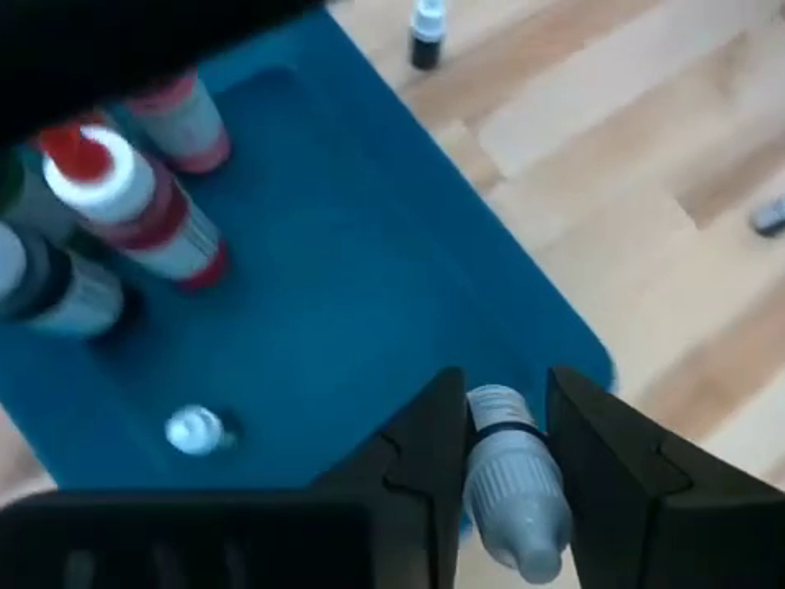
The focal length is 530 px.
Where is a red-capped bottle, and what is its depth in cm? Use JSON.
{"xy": [112, 185], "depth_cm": 16.8}
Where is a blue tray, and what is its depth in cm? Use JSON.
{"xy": [385, 287], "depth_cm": 27.6}
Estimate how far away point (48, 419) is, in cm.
19.1
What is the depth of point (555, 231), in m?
0.297
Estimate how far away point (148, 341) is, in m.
0.251
